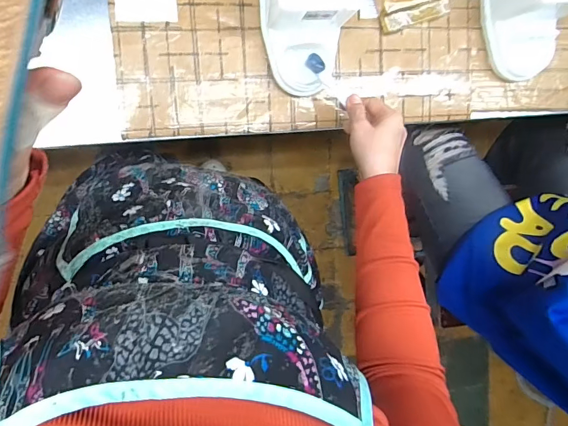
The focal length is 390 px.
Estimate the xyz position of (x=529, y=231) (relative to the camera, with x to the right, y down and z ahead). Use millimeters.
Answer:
(426, 28, 730)

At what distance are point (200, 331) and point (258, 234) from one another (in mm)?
171

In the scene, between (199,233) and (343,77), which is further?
(343,77)

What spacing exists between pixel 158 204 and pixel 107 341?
18.9 centimetres

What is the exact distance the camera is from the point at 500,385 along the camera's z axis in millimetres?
1891

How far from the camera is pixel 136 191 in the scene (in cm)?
40.4

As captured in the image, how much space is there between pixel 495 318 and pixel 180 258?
0.597 meters

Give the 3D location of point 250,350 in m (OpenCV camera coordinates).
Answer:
(-0.020, 0.075, 0.223)

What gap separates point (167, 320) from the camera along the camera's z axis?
0.216 metres

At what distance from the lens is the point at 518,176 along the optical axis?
903 millimetres

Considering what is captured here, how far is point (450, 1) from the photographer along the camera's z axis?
0.554 meters

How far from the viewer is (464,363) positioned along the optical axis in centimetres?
162.0

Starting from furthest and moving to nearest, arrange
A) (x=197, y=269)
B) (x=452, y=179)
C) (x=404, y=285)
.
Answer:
(x=452, y=179)
(x=404, y=285)
(x=197, y=269)

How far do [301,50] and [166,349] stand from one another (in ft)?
1.313

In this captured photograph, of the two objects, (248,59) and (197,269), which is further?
(248,59)

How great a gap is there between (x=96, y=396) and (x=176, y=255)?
0.138 metres

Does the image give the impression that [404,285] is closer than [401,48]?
Yes

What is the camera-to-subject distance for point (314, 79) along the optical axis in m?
0.502

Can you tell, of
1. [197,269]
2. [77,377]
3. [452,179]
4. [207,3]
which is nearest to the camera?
[77,377]

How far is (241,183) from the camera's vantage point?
467 millimetres

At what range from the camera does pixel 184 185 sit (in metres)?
0.406

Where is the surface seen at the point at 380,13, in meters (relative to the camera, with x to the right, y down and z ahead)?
(0.130, -0.273, 0.530)

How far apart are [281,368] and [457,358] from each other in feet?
5.289
